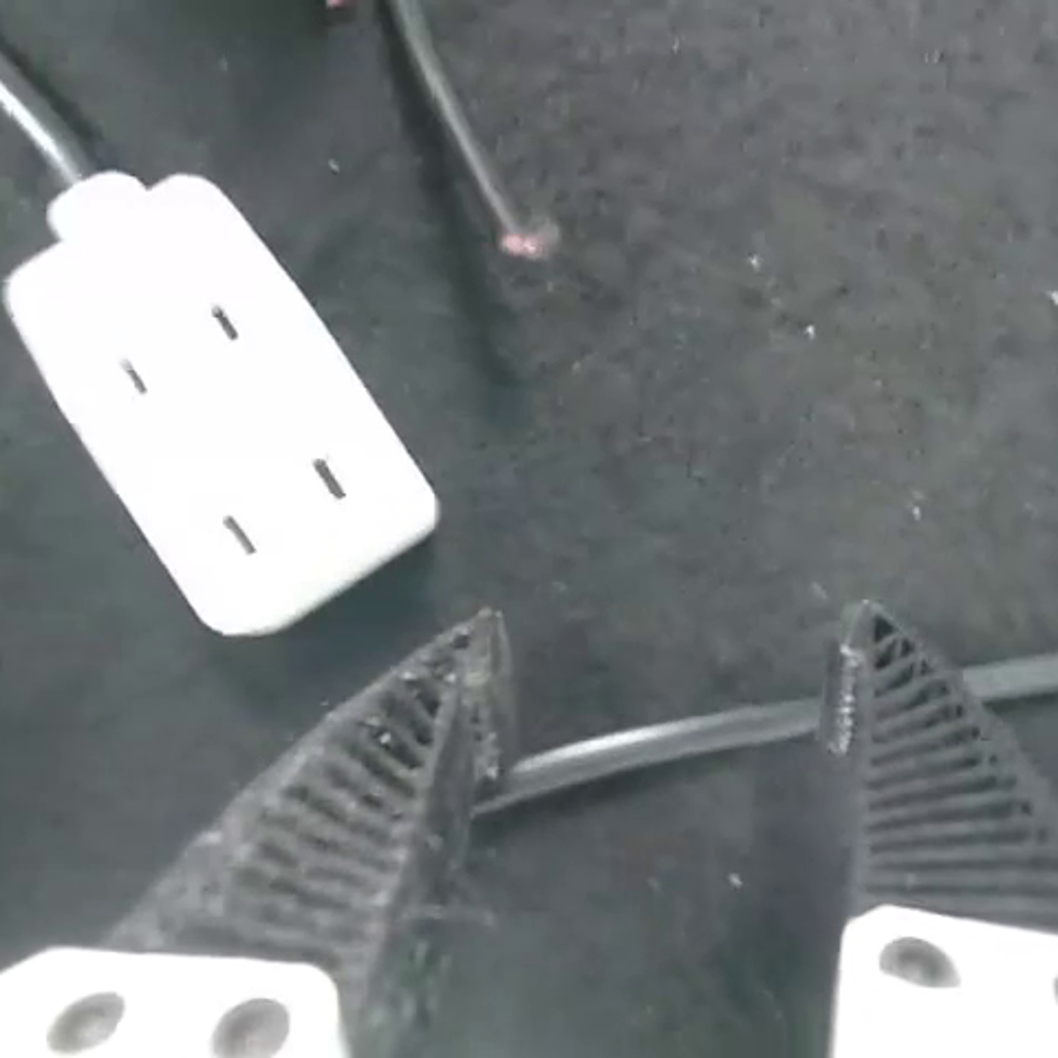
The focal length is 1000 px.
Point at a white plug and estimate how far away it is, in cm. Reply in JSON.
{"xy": [217, 402], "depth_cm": 11.8}
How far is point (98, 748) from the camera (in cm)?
13.2
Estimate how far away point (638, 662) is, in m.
0.14
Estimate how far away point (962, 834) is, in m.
0.09
